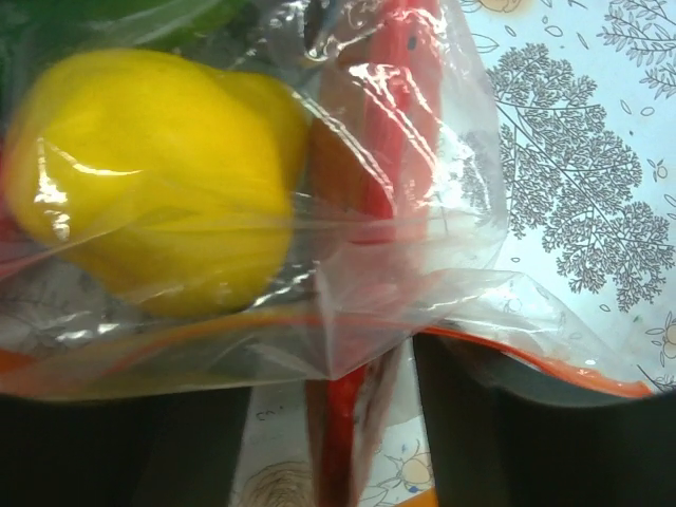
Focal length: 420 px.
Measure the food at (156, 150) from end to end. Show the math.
Real size ~ 6.3 cm
Edge pixels: (128, 301), (174, 55)
Size in the image = sqrt((174 - 128)**2 + (301 - 55)**2) = 250 px
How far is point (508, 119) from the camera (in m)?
0.180
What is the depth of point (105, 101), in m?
0.092
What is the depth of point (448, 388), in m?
0.098
